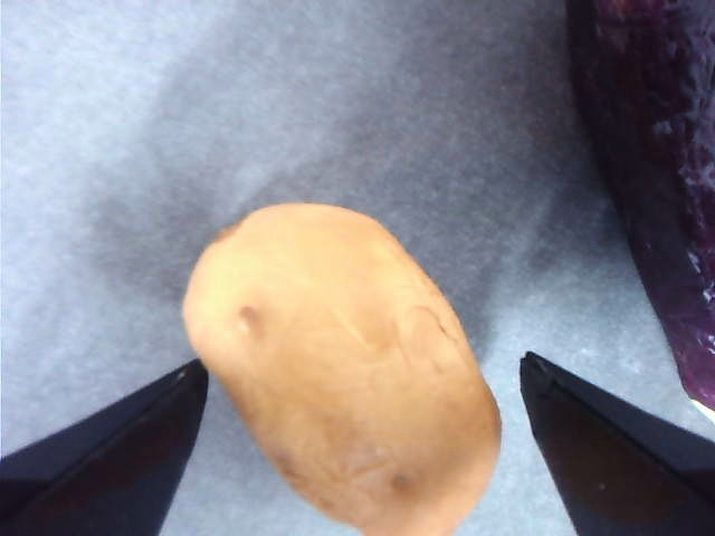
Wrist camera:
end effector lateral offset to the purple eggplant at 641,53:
Right 7.2 cm
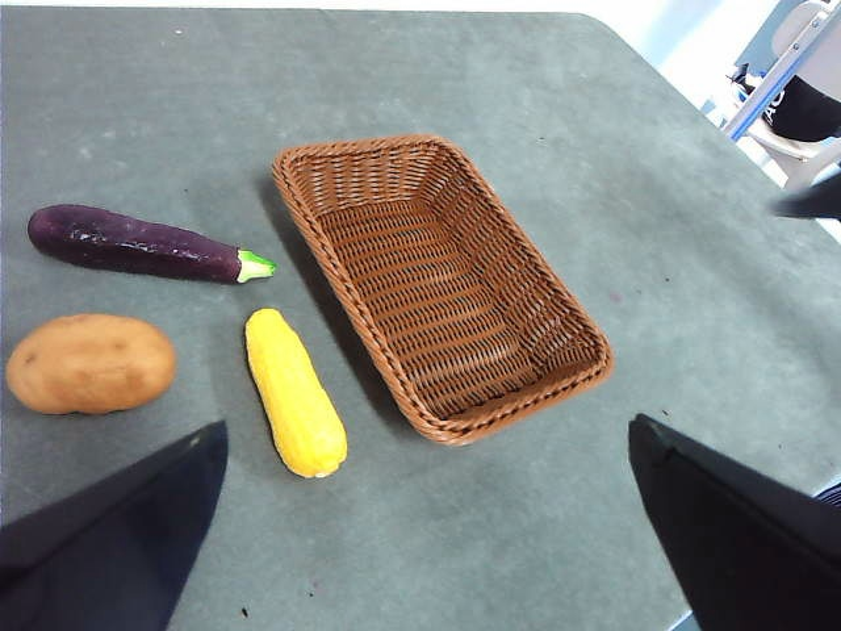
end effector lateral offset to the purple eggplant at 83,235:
Left 24.8 cm
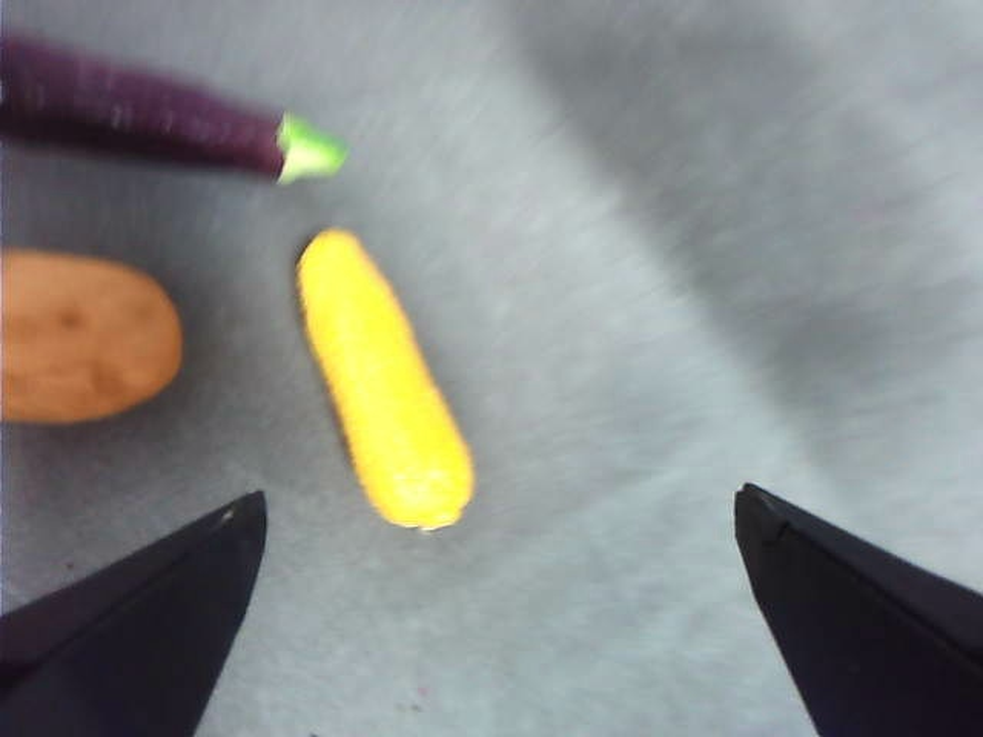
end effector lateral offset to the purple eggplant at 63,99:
Left 17.8 cm
